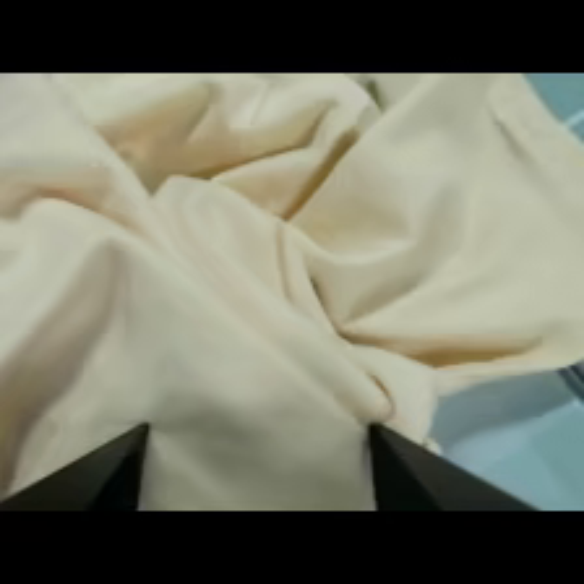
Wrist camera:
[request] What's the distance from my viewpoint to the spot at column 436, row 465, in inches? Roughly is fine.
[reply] Estimated at 6 in.
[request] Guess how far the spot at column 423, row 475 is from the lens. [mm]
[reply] That's 154 mm.
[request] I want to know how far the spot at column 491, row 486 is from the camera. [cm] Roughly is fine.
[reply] 15 cm or so.
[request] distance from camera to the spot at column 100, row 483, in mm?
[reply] Looks like 150 mm.
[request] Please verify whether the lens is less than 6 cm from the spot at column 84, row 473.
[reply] no
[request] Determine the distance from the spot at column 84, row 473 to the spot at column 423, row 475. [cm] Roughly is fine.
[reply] Looks like 9 cm.
